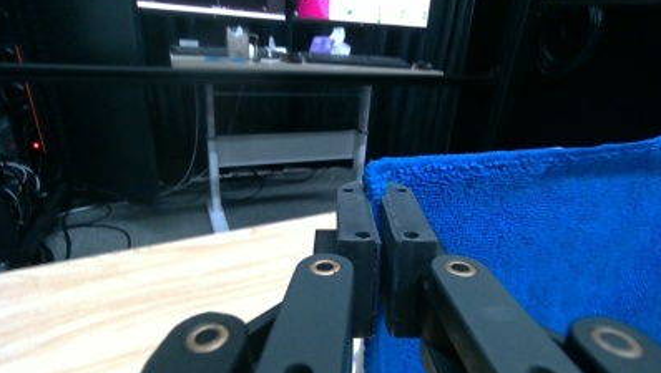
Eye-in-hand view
the spot at (308,29) observed depth: 6.0 feet
closer one (the spot at (130,345), the spot at (62,38)): the spot at (130,345)
depth at the spot at (264,120): 6.6 feet
the spot at (331,52) distance to camera: 4.8 feet
the spot at (264,183) range from camera: 6.8 feet
range the spot at (452,262) to the spot at (62,38): 5.9 feet
